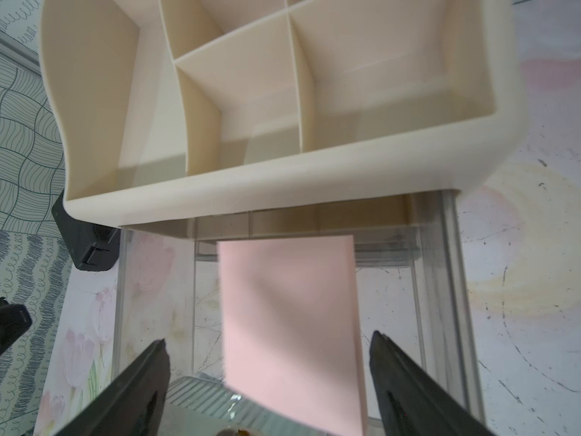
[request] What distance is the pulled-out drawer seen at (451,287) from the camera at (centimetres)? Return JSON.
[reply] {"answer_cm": 8.5}
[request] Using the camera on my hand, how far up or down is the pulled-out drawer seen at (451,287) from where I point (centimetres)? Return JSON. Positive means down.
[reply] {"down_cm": -2.8}
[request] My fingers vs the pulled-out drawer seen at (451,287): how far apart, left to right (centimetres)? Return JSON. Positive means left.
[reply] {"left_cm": -6.4}
